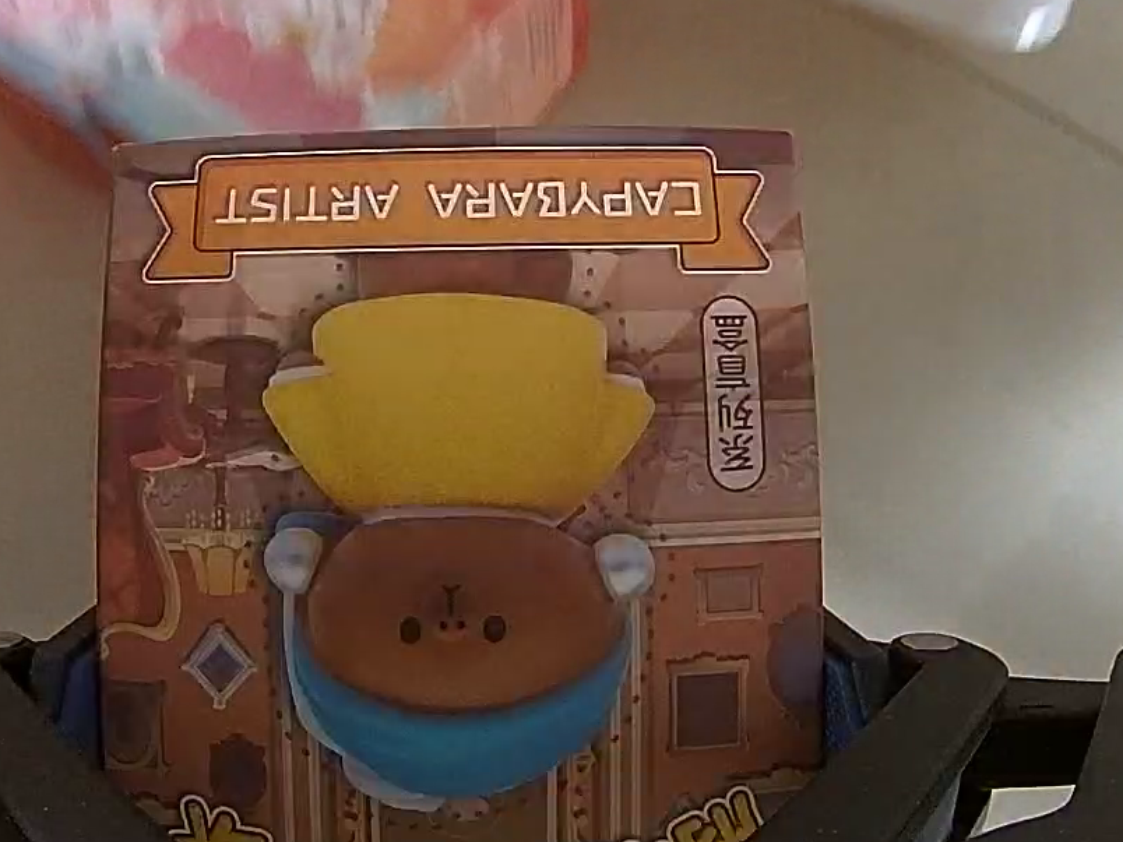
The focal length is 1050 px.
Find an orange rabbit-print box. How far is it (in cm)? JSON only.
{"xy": [461, 501], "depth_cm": 10.0}
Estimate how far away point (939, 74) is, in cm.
32.7
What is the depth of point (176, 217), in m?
0.11
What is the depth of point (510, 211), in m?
0.11
